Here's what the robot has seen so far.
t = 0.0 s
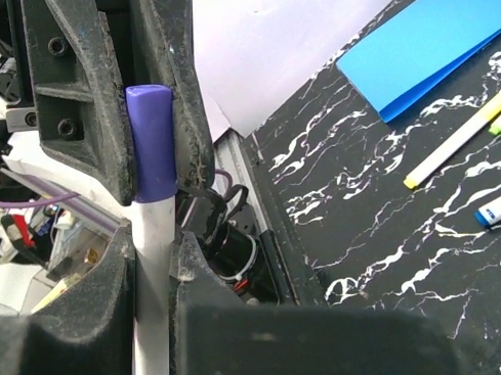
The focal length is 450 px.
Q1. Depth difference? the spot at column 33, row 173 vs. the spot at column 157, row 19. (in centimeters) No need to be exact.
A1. 36

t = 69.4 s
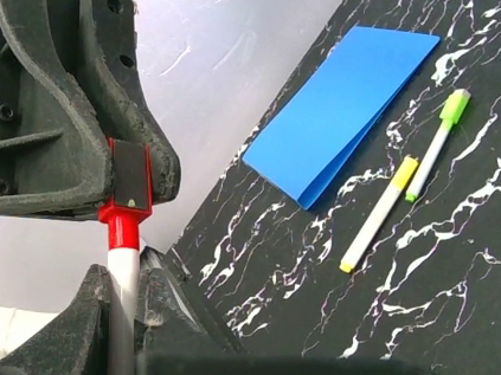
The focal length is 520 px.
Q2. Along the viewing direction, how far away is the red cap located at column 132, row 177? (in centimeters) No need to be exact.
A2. 14

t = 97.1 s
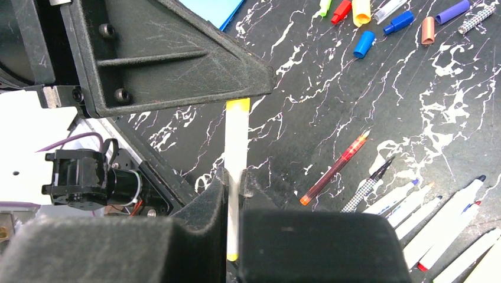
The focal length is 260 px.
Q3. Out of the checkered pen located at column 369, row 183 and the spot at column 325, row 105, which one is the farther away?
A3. spot at column 325, row 105

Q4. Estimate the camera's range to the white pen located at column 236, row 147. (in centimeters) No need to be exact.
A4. 14

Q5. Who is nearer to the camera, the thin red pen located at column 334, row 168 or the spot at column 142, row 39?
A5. spot at column 142, row 39

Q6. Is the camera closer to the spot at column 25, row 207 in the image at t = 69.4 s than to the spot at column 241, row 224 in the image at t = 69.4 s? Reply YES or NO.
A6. YES

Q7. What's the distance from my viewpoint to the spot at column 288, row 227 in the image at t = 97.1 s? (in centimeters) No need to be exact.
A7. 3

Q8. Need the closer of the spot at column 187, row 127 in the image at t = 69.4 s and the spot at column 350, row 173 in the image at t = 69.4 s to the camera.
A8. spot at column 350, row 173 in the image at t = 69.4 s

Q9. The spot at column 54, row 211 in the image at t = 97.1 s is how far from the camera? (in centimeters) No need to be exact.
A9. 59

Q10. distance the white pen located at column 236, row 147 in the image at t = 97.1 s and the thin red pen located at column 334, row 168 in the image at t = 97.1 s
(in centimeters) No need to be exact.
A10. 21

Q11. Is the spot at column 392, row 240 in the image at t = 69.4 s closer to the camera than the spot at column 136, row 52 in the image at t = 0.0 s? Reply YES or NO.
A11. NO

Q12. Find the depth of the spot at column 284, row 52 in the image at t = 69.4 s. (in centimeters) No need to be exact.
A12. 81

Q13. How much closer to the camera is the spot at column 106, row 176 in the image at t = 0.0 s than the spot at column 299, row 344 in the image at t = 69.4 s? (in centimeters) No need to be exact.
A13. 38

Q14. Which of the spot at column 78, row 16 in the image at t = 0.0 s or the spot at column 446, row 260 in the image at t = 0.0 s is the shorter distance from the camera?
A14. spot at column 78, row 16 in the image at t = 0.0 s

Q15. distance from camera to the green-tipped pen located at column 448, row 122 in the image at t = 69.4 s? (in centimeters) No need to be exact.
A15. 51

